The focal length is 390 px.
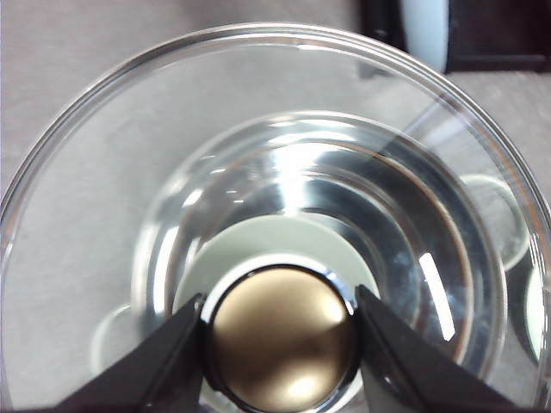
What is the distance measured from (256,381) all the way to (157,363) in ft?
0.097

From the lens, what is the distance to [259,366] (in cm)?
10.3

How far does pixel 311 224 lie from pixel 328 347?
47 mm

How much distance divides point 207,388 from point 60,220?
0.354 metres

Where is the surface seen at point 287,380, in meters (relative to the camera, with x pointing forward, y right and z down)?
(0.105, 0.000, 0.047)

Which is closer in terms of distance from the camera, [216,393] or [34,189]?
[216,393]

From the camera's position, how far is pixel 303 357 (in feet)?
0.344

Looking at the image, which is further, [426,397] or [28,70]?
[28,70]

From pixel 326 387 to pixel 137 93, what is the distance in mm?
139

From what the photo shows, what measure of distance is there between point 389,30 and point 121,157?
0.966ft

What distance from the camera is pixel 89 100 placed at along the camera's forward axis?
0.505ft

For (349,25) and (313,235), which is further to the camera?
(349,25)

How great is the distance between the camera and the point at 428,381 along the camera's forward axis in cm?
7.7

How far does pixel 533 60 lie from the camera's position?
0.406 meters

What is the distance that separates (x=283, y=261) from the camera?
0.108 m

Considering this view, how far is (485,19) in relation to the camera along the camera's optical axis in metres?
0.429

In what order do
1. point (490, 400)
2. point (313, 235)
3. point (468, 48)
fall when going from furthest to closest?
1. point (468, 48)
2. point (313, 235)
3. point (490, 400)

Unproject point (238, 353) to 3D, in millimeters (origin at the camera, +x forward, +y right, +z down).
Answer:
(103, -12, 39)

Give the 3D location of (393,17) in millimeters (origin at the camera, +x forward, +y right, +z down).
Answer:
(356, 97, -170)

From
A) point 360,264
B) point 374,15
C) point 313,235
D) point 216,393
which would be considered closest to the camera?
point 216,393

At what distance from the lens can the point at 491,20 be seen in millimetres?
429

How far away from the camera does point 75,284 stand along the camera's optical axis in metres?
0.393

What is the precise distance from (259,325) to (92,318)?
1.138 ft
